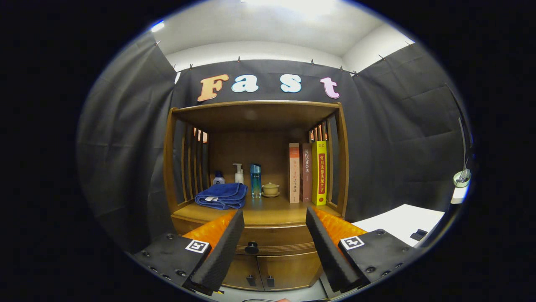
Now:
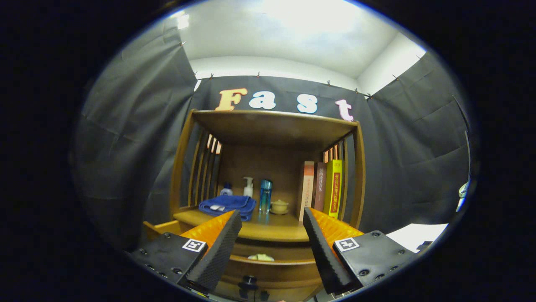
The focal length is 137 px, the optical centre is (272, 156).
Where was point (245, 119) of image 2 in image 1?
[225, 111]
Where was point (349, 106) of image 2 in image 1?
[334, 83]
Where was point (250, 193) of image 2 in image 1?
[241, 179]
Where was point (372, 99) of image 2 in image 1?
[357, 76]
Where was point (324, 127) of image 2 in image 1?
[306, 110]
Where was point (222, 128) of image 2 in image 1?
[204, 120]
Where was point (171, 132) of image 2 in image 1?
[158, 128]
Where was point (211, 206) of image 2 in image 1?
[206, 198]
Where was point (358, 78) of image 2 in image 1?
[343, 56]
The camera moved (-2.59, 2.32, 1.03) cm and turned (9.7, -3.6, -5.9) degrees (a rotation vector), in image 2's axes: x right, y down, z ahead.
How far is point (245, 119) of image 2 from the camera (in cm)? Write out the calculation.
In image 1: (225, 111)
Lens distortion: too large to triangulate
Depth by eye ≈ 44.5 cm
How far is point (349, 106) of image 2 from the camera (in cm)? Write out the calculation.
In image 1: (334, 83)
Lens distortion: too large to triangulate
Depth by eye ≈ 122.7 cm
